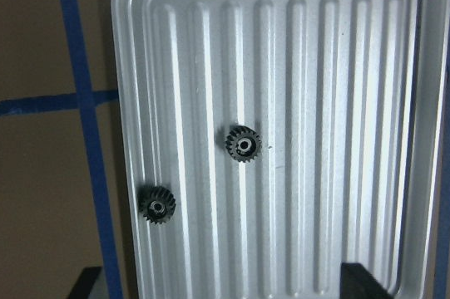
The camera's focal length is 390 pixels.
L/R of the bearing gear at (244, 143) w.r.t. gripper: Right
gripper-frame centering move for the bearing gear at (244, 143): Right by 2.2 centimetres; up by 4.2 centimetres
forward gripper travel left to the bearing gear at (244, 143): 9.3 centimetres
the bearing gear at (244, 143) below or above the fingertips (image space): Above
